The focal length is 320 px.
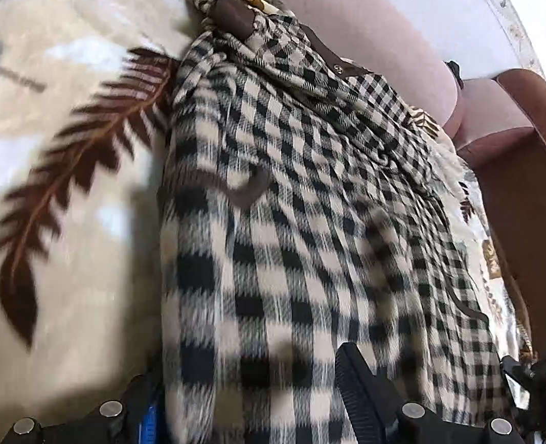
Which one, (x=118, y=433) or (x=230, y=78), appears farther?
(x=230, y=78)

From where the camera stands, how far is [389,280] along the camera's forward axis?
0.203 metres

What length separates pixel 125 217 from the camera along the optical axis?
0.117 metres

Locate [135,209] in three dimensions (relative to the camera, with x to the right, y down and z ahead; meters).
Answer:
(-0.057, -0.006, 0.123)

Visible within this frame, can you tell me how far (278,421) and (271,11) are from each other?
2.000 feet

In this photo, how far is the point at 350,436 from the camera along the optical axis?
0.127m

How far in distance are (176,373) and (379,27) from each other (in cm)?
76.6

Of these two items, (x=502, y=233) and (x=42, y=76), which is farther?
(x=502, y=233)

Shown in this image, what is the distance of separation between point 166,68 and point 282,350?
0.666 feet

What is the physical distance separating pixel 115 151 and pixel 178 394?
11.0 centimetres

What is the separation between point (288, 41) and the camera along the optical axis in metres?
0.281

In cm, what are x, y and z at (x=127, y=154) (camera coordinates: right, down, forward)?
(-6.8, -3.4, 13.7)

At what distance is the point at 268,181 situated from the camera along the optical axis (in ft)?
0.638

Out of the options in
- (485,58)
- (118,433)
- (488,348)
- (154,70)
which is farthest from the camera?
(485,58)

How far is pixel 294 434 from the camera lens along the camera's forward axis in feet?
0.353

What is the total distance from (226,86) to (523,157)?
1047mm

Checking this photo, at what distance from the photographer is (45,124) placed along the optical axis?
11.4 cm

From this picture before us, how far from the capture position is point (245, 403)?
10.1 cm

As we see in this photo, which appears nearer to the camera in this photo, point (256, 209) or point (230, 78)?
point (256, 209)

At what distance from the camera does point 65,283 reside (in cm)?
8.7

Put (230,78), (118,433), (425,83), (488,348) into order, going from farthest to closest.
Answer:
(425,83), (488,348), (230,78), (118,433)

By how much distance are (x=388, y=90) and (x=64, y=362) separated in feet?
1.900

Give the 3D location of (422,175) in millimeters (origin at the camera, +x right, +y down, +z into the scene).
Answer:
(203, -68, 395)
